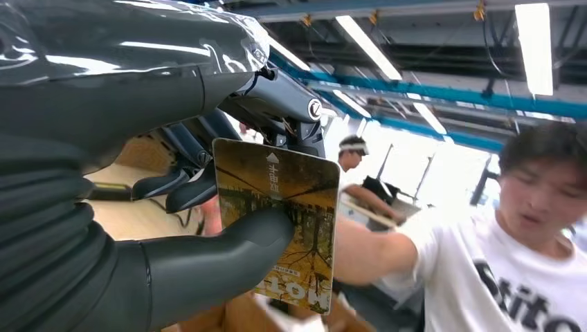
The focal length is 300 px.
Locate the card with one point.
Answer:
(315, 228)

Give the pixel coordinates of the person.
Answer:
(533, 228)

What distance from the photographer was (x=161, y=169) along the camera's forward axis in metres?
1.13
